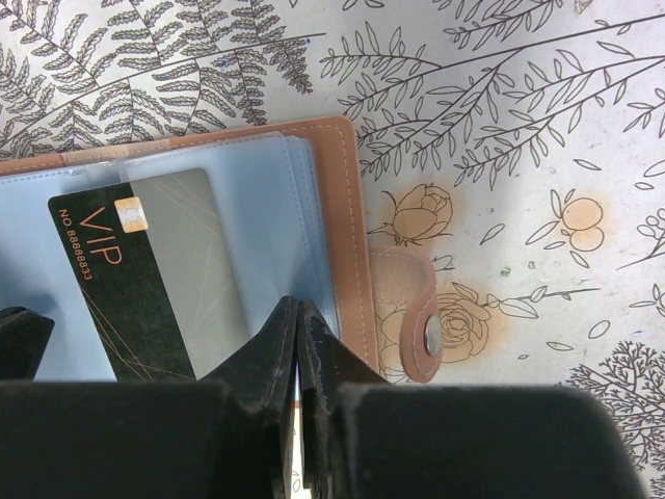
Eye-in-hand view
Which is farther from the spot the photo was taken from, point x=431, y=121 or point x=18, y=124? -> point x=18, y=124
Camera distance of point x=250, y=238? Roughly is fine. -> 14 centimetres
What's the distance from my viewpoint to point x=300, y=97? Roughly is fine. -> 13 centimetres
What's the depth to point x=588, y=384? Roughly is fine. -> 15 centimetres
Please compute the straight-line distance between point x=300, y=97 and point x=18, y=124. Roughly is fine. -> 11 centimetres
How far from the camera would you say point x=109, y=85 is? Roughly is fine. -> 14 centimetres
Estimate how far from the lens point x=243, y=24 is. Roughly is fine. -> 13 centimetres
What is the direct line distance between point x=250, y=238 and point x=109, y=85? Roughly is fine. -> 7 centimetres
